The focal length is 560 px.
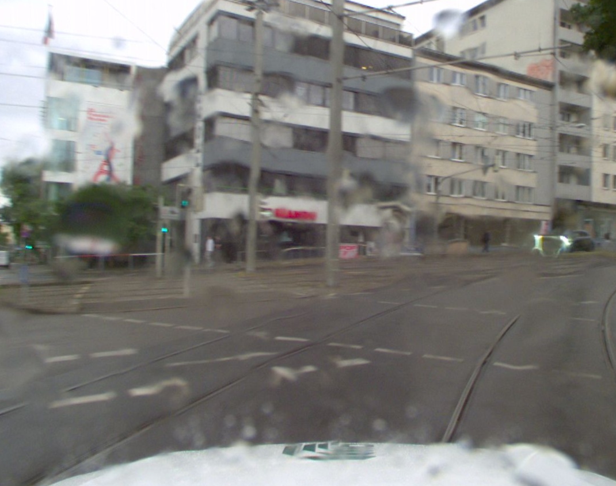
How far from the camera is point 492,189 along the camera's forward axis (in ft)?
147

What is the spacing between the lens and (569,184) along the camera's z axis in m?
48.4

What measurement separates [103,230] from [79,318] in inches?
1035

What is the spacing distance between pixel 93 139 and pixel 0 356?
1509 inches

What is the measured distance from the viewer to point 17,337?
8624 millimetres

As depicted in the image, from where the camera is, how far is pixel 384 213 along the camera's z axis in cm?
3959

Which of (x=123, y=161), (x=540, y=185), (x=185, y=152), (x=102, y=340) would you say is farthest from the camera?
(x=540, y=185)

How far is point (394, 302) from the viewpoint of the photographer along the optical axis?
11987mm

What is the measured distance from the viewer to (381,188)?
1556 inches

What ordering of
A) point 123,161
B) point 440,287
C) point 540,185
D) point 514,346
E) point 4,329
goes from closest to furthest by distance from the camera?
point 514,346 → point 4,329 → point 440,287 → point 123,161 → point 540,185

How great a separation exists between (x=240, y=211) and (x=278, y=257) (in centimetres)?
459

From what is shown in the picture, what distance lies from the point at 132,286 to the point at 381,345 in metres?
12.4

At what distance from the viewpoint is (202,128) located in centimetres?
3532

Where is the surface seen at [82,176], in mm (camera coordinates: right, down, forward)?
(-16848, -4962, 42080)

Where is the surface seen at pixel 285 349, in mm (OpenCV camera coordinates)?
(-284, 1405, 7535)

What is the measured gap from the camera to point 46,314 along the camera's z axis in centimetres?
1117

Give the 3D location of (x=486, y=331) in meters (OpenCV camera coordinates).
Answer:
(2.83, 1.37, 8.78)

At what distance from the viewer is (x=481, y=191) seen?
48.8 metres

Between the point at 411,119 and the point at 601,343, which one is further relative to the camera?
the point at 411,119

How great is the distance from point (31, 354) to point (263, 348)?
3048 mm

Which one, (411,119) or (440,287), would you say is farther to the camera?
(411,119)

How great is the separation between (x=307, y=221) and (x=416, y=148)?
10679 mm
